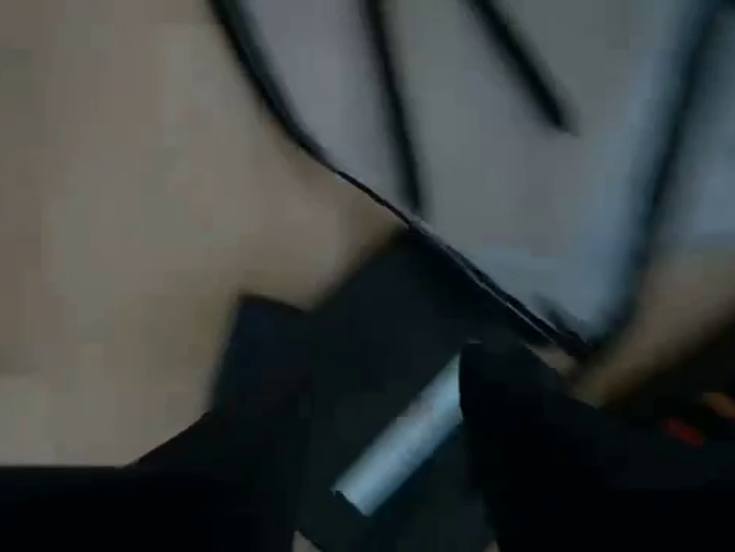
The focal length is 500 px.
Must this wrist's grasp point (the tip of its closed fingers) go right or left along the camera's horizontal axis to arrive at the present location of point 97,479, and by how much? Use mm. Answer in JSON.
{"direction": "left", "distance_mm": 24}

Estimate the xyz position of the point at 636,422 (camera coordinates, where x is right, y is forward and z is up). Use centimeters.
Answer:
(12.4, 23.5, -6.8)

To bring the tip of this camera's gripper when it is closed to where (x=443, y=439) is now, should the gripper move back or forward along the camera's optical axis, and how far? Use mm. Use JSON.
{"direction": "forward", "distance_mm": 102}

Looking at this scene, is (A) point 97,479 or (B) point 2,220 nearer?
(A) point 97,479

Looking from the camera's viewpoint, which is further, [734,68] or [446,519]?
[734,68]

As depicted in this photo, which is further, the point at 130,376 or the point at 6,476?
the point at 130,376

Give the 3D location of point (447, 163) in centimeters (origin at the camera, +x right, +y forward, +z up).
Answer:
(3.7, 23.7, 5.3)

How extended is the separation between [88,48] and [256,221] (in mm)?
101

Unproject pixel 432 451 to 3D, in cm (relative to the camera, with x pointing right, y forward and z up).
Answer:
(2.7, 20.9, -7.3)

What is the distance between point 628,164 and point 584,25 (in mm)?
72

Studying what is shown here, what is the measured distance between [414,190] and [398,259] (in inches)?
1.31

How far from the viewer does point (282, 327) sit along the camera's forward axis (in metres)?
0.22

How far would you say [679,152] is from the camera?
261 millimetres

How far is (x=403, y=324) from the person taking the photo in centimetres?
22.3

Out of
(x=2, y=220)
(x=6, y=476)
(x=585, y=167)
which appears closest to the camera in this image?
(x=6, y=476)

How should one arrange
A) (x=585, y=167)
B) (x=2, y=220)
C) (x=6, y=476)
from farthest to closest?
1. (x=585, y=167)
2. (x=2, y=220)
3. (x=6, y=476)

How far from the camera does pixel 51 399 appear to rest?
20.2 centimetres

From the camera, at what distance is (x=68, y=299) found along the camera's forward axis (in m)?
0.20

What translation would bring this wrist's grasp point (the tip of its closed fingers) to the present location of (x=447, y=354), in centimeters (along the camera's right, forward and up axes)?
(3.1, 11.4, -1.6)

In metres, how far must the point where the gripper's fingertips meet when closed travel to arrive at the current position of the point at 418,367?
0.11

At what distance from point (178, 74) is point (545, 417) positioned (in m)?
0.21

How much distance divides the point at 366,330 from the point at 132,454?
115mm

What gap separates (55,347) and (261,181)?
11.2 cm

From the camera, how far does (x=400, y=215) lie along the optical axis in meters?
0.23

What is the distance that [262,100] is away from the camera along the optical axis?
21.9cm

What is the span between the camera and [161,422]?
211mm

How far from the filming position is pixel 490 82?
0.787 feet
